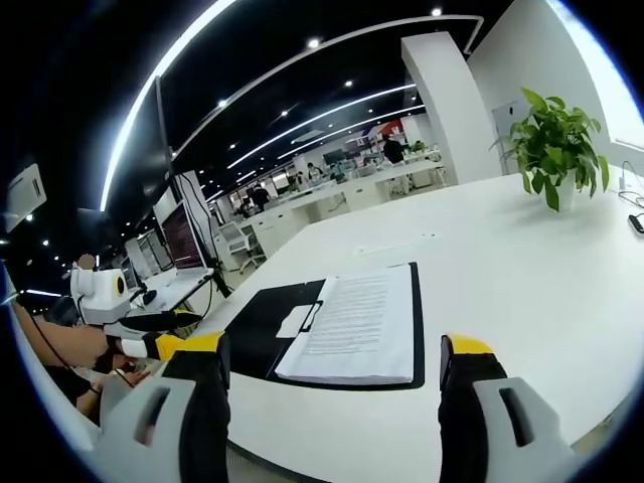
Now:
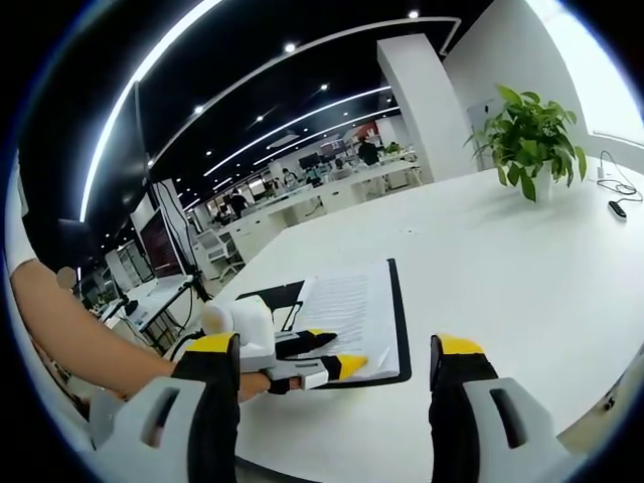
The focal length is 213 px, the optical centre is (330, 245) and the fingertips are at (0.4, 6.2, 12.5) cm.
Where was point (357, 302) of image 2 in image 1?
[377, 303]
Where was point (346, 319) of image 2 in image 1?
[365, 320]
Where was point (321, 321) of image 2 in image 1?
[340, 321]
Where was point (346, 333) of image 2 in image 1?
[364, 334]
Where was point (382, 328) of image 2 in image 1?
[400, 330]
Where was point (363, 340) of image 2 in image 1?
[380, 341]
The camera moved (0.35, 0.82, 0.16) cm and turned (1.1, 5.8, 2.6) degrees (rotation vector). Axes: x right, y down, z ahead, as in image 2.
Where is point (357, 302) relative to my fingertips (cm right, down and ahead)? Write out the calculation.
Same point in image 1: (377, 303)
Lens distortion: small
Corrected for the turn = (377, 303) rotated by (-1.1, -5.8, -2.6) degrees = (358, 305)
Shift in y = 305 - 302 = 3 px, too small to triangulate
Estimated depth ≈ 38.5 cm
Right of the camera ≈ 5.1 cm
Down from the camera ≈ 10.5 cm
From the fingertips = (right, down, depth) - fingertips = (5.1, 10.5, 38.5) - (0.4, 6.2, 12.5) = (4.7, 4.3, 26.0) cm
If I closed now, would that point be between the fingertips? no
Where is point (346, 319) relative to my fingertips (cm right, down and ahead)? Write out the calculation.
Same point in image 1: (365, 320)
Lens distortion: small
Corrected for the turn = (365, 320) rotated by (-1.1, -5.8, -2.6) degrees = (347, 323)
Shift in y = 323 - 319 = 4 px, too small to triangulate
Estimated depth ≈ 35.2 cm
Right of the camera ≈ 2.8 cm
Down from the camera ≈ 12.7 cm
From the fingertips = (right, down, depth) - fingertips = (2.8, 12.7, 35.2) - (0.4, 6.2, 12.5) = (2.4, 6.5, 22.7) cm
If I closed now, would that point be between the fingertips? no
